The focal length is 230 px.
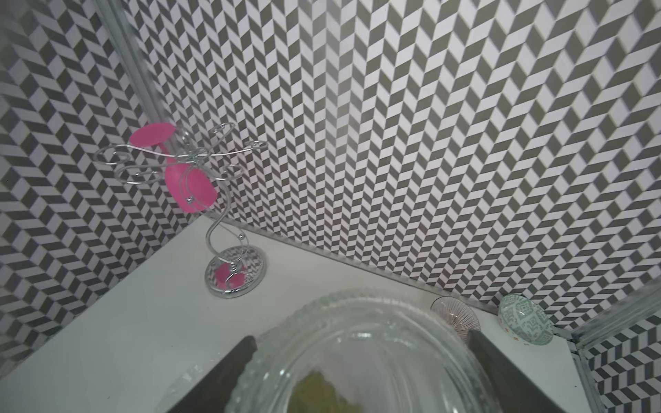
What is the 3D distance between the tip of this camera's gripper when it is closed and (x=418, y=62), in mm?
396

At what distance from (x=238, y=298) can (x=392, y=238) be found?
1.357 feet

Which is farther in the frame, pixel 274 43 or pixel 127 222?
pixel 127 222

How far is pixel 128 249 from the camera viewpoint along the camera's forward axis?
630mm

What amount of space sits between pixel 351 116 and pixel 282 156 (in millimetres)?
207

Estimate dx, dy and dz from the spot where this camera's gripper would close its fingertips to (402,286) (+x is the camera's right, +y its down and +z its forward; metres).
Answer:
(0.163, 0.140, 0.566)

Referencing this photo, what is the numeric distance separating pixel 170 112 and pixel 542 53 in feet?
2.549

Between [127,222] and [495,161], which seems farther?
[127,222]

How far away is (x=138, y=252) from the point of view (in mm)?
659

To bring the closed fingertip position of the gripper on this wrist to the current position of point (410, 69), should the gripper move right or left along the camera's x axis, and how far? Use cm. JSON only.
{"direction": "right", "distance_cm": 10.1}

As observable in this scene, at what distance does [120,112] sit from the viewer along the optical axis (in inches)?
21.20

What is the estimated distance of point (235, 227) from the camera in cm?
74.9

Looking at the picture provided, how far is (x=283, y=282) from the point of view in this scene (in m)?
0.623

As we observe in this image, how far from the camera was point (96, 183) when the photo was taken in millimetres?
530

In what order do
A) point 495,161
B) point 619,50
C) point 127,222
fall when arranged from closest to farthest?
1. point 619,50
2. point 495,161
3. point 127,222

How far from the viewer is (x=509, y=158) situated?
0.400 meters

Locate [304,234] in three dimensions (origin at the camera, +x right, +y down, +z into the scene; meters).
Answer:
(-0.117, 0.057, 0.696)

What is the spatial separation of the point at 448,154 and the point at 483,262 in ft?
0.896

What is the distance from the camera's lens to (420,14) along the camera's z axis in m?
0.328

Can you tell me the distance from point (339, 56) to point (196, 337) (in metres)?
0.604

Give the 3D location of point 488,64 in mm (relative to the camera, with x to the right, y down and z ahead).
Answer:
(209, -204, 335)

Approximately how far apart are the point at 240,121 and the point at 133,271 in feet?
1.514

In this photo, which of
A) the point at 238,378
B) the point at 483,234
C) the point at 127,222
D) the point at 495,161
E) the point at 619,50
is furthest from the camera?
the point at 127,222

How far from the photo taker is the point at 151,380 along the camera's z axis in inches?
17.57

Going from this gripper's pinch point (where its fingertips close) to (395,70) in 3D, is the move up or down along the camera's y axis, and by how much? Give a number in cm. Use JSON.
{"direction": "up", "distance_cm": 27.0}

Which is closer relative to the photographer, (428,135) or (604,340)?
(428,135)

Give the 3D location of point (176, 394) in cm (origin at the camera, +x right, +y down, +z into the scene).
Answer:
(-31.7, 31.6, 43.6)
